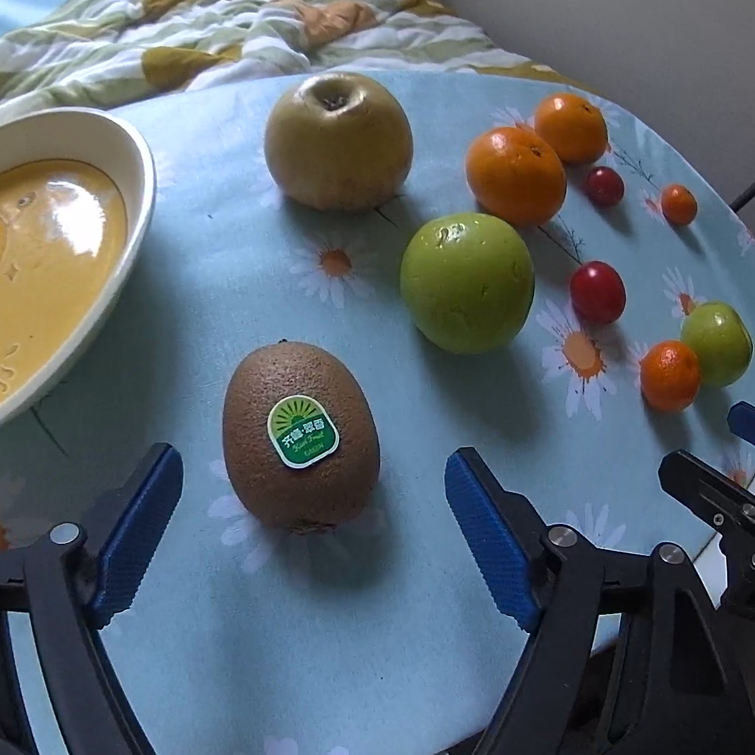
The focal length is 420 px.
Question: Suppose the green apple seen at (467, 267) is to be moved into the kiwi seen at (297, 429)'s column of the photo. Is the needed shift toward the left?
Answer: Yes.

Question: Turn the photo upside down with a half-turn. Is the kiwi seen at (297, 429) then to the left or right of the green apple seen at (467, 267)?
Answer: Right.

